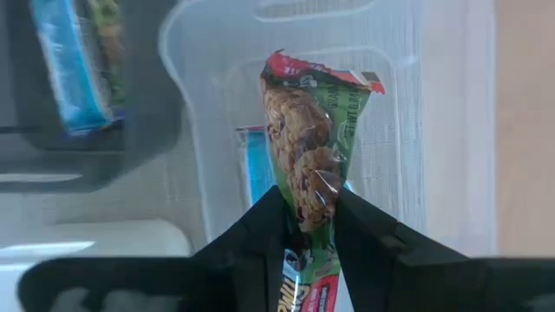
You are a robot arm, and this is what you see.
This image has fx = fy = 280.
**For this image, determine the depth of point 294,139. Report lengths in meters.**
around 0.093 meters

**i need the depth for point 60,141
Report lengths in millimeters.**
around 208 millimeters

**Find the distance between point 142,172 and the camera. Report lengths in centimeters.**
around 21.1 centimeters

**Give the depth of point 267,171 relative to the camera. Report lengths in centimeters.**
around 17.4 centimeters

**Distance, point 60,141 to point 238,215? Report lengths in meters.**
around 0.144 meters

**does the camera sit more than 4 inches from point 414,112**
yes

